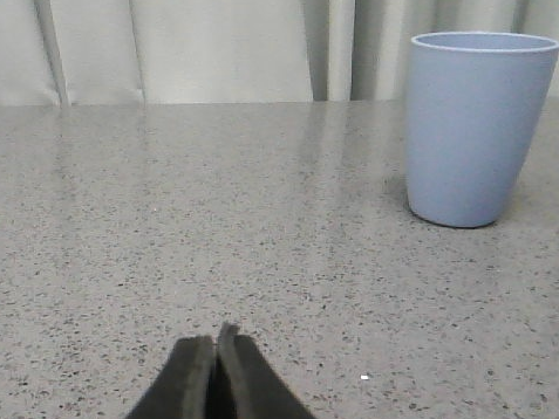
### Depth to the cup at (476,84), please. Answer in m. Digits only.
0.303

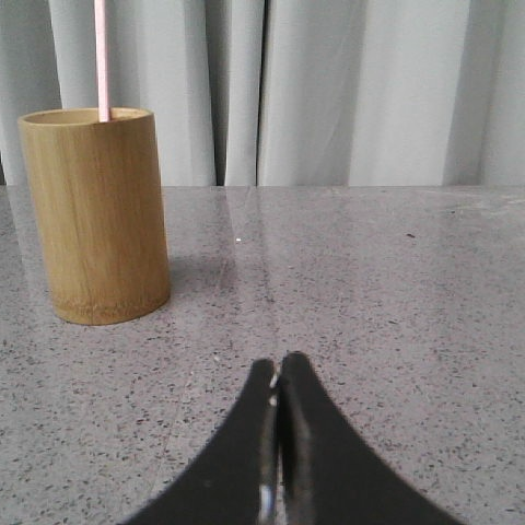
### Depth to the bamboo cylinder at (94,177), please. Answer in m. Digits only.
0.312

